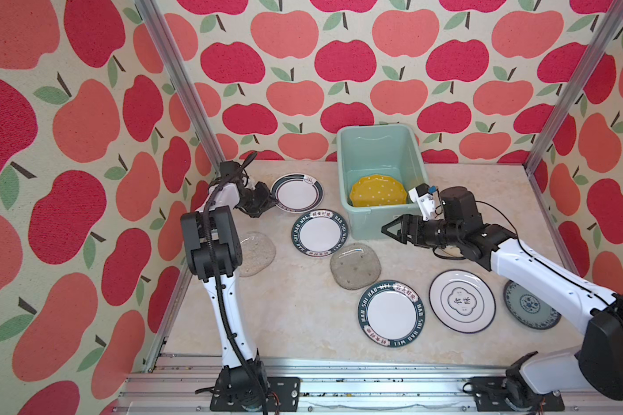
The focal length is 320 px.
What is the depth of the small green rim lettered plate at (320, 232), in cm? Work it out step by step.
Physical span ≈ 18.1 cm
Edges: (291, 232), (348, 232)
Span in the image = 348 − 291 = 57 px
Distance from the camera = focal length × physical span / span in the image = 320 × 18.1 / 57 = 101.6 cm
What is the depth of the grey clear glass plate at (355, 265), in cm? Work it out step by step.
Physical span ≈ 14.9 cm
Edges: (330, 265), (380, 265)
Span in the image = 380 − 330 = 50 px
Distance from the camera = focal length × physical span / span in the image = 320 × 14.9 / 50 = 95.4 cm
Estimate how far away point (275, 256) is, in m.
0.98
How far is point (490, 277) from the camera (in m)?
0.94
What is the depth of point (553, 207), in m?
1.13
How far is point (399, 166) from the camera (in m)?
1.19
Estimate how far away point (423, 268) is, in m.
0.97
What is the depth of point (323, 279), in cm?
94.4
